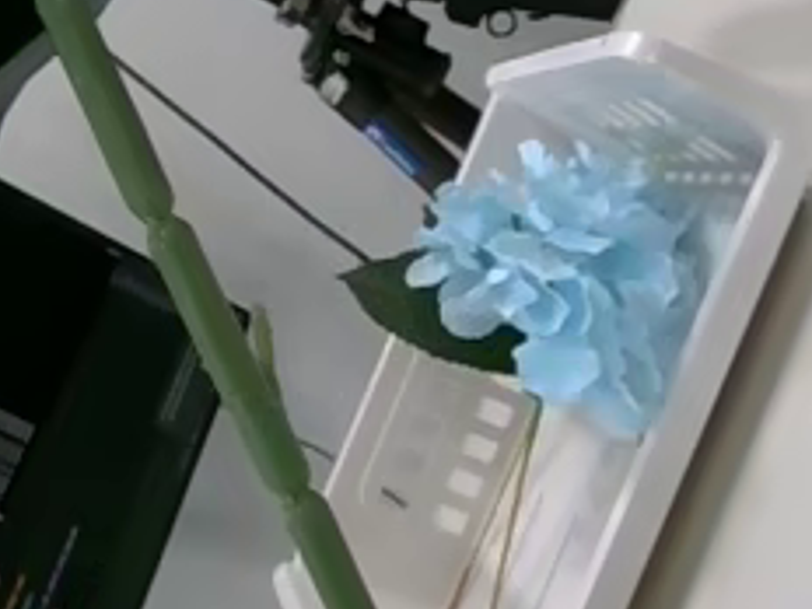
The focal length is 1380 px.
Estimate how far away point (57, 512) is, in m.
2.02
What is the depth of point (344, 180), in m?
2.47
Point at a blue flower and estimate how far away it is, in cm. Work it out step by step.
Pixel: (596, 281)
Edges: (436, 215), (690, 323)
Apparent size = sqrt((690 - 436)^2 + (323 - 215)^2) = 276 px
Actual size: about 14.0 cm
Depth = focal length * actual size / apparent size = 1380 * 14.0 / 276 = 70.0 cm
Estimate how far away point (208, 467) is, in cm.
230.7
